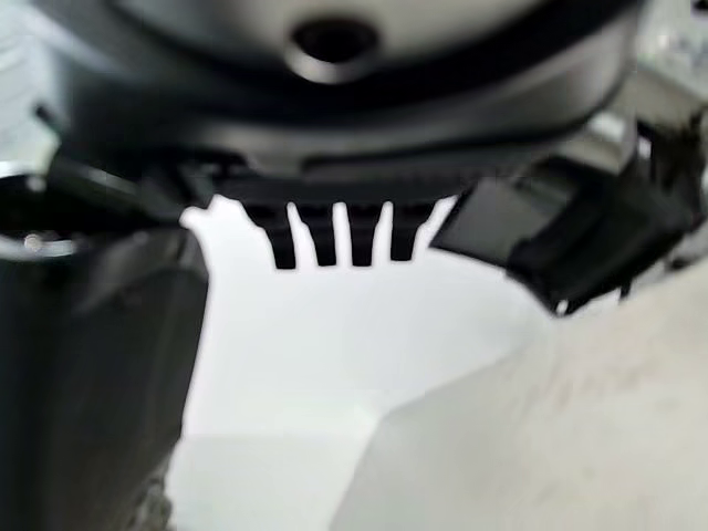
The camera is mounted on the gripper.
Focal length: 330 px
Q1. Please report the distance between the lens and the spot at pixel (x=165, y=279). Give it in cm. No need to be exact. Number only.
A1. 7

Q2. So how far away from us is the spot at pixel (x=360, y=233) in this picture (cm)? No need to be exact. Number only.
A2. 14

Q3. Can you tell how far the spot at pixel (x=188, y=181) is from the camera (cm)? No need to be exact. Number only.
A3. 6

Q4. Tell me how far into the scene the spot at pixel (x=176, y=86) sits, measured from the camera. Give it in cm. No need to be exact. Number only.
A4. 4

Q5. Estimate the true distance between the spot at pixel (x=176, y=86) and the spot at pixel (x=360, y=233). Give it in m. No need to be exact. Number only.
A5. 0.10

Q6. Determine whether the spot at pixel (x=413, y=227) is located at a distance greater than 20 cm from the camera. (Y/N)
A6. N

